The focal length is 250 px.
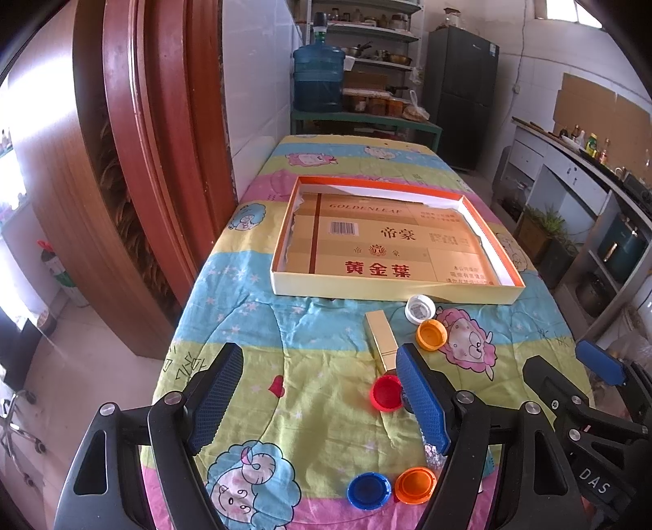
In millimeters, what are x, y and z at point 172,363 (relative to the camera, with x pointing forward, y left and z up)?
(195, 139, -78)

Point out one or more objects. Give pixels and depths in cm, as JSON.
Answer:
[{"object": "orange cap", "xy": [431, 334], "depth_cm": 22.4}, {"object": "gold box", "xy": [380, 336], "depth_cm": 21.1}, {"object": "white cap", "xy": [420, 309], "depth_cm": 24.5}, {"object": "red wooden door", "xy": [135, 163], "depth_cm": 24.5}, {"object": "blue cap", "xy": [369, 490], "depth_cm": 12.9}, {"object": "red cap", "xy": [385, 394], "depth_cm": 18.2}]

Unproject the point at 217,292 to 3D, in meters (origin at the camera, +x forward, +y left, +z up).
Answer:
(0.257, 0.112, -0.014)

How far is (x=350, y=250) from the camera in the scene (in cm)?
30.6

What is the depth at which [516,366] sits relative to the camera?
19.8 cm

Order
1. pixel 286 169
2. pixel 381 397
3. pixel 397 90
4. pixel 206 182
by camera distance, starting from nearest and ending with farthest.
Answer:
pixel 381 397
pixel 206 182
pixel 286 169
pixel 397 90

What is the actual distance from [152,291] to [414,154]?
78.1 cm

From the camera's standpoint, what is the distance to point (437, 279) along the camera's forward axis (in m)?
0.282

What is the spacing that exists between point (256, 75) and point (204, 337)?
0.528 m

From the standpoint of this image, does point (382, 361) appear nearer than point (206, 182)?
Yes

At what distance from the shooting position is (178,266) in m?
0.381

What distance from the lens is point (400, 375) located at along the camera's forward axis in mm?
109

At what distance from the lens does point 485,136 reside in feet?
5.996

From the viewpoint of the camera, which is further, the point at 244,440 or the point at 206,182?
the point at 206,182

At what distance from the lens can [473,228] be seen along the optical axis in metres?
0.358

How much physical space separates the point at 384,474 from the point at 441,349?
12.8 centimetres

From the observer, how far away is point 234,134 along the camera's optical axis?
0.341 meters

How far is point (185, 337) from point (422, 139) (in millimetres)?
2619
